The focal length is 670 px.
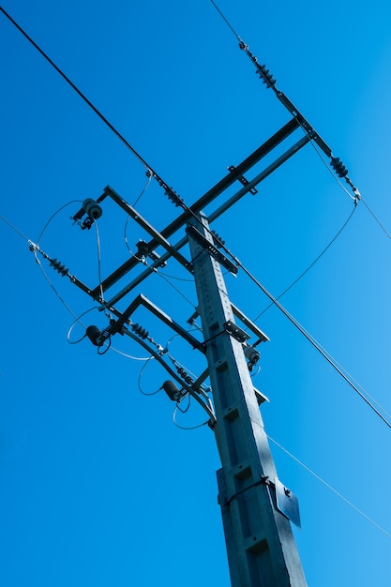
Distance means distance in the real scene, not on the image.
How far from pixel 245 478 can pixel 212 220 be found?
4.49 m

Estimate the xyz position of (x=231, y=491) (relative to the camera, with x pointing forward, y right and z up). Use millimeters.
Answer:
(4816, 258, -1434)

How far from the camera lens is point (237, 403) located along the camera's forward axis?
5.35 m

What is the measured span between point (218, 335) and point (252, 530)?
6.61ft

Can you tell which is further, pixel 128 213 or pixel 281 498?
pixel 128 213

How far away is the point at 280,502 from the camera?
15.3 feet

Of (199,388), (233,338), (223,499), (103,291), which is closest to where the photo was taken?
(223,499)

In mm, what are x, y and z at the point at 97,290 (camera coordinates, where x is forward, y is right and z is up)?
(9016, -1332, 44)

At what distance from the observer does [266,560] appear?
4359 millimetres

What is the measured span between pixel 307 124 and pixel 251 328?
280 centimetres

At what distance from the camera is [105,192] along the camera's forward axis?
826cm

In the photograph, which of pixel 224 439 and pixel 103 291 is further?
pixel 103 291

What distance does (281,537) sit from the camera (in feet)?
14.3

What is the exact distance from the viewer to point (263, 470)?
4773mm

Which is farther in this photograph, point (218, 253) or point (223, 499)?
point (218, 253)

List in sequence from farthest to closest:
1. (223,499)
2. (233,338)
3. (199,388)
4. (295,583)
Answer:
1. (199,388)
2. (233,338)
3. (223,499)
4. (295,583)

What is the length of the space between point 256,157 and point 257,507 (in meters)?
5.40

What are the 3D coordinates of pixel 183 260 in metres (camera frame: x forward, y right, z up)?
(7.91, -0.14, 0.40)

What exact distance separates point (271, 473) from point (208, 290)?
97.3 inches

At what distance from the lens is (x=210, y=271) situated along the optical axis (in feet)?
23.6

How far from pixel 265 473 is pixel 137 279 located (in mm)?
4389

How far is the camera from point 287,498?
4.76 m

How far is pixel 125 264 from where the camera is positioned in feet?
29.9
